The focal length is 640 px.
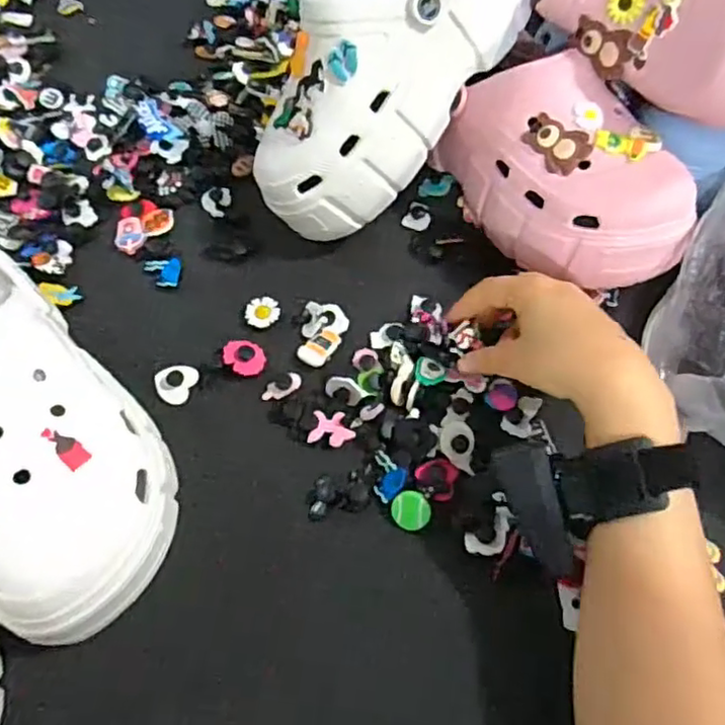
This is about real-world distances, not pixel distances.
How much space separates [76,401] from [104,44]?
43.8 cm

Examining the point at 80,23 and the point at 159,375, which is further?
the point at 80,23

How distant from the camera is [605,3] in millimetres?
400

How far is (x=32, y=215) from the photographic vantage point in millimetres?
508

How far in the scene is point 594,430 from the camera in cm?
32.9

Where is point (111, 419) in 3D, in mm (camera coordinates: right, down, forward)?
(-136, 31, 361)

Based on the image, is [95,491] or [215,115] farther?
[215,115]

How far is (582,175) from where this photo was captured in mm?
412

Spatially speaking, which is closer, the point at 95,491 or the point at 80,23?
the point at 95,491

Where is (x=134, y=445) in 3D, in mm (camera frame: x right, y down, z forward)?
(-123, 44, 359)

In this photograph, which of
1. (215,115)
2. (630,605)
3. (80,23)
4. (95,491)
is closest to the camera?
(630,605)

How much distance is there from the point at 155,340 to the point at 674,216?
0.36m

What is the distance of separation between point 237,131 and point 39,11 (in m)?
0.27

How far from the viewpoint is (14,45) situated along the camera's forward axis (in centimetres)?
60.4

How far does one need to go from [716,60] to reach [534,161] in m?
0.12

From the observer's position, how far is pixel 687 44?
37.7cm

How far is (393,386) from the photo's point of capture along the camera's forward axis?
1.398 ft

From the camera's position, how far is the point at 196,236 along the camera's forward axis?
0.50 meters

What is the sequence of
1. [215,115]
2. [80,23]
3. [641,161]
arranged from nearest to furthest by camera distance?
[641,161] < [215,115] < [80,23]

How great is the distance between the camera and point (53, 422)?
1.121ft

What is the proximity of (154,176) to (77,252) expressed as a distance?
88 mm

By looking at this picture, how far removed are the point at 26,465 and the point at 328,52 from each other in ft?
0.98

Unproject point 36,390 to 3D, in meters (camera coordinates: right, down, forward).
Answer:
(-0.170, 0.014, 0.349)
